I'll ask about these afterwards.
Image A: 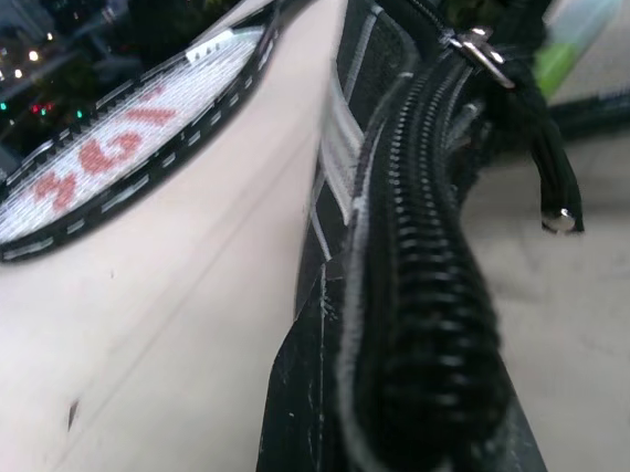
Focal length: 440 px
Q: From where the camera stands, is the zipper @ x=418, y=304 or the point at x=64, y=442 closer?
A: zipper @ x=418, y=304
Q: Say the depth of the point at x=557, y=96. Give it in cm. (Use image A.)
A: 21.6
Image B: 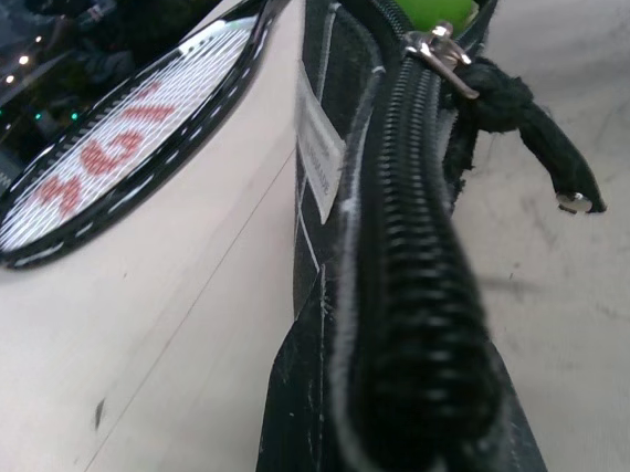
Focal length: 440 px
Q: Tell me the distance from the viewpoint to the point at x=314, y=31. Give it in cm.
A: 13.7
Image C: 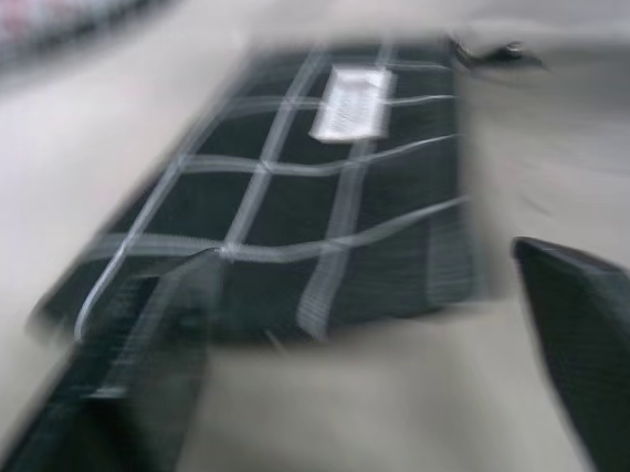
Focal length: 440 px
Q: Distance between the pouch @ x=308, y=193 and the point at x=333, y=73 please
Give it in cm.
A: 11.0
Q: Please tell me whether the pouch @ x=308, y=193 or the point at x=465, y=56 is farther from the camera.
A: point at x=465, y=56
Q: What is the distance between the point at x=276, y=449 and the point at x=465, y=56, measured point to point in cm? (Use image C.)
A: 24.6
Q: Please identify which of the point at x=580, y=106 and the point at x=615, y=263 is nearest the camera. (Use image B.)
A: point at x=615, y=263
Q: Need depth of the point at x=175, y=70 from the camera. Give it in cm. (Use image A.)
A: 50.5
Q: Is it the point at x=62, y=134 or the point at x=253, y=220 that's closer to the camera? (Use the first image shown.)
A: point at x=253, y=220
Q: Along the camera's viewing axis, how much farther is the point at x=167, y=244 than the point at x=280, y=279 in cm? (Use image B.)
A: 7.2
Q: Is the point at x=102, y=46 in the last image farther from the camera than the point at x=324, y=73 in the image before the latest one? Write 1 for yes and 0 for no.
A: 1
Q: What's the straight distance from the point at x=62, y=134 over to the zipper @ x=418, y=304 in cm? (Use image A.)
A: 50.5
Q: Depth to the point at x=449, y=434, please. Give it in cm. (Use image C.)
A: 10.6
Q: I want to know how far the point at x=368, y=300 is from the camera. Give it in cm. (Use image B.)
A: 6.6
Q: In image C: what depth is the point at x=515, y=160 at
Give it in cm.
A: 18.8
